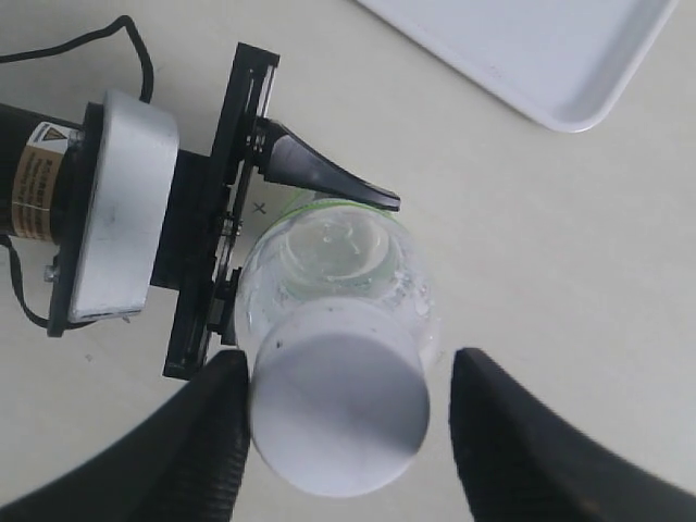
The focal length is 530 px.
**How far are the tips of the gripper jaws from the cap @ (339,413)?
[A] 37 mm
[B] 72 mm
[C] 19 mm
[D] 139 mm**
[C] 19 mm

